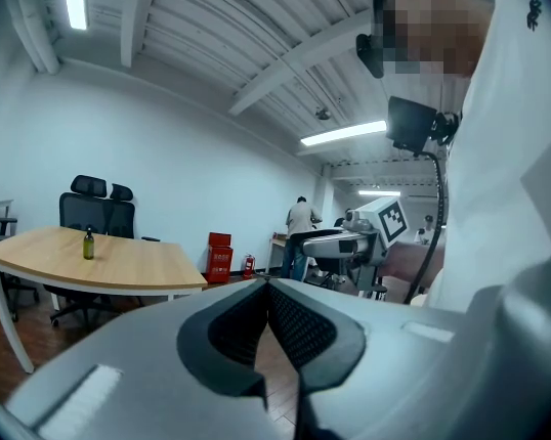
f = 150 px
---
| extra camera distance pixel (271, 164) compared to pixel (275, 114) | 41 cm |
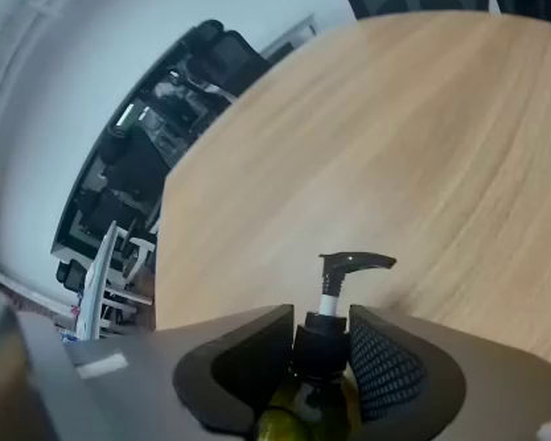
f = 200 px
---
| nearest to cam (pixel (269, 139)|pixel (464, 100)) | Pixel (464, 100) |
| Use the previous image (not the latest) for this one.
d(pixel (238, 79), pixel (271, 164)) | 123 cm |
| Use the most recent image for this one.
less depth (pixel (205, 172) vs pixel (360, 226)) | Pixel (360, 226) |
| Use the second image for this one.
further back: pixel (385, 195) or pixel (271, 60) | Pixel (271, 60) |
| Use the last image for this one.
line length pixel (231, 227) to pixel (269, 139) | 14 cm |
